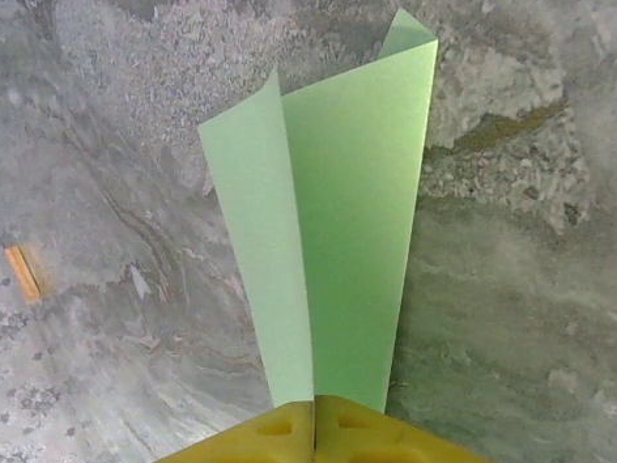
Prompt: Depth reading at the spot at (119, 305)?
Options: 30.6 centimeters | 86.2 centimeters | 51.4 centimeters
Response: 30.6 centimeters

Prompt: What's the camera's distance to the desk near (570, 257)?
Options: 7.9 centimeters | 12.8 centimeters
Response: 7.9 centimeters

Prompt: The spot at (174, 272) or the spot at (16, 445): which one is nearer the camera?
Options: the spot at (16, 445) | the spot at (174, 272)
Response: the spot at (174, 272)

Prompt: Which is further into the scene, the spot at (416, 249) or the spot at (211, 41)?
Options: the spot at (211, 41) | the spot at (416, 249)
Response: the spot at (211, 41)

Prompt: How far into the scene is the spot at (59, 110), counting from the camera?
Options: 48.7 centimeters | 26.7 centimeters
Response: 26.7 centimeters

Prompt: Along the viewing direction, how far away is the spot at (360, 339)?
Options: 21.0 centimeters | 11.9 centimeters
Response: 11.9 centimeters

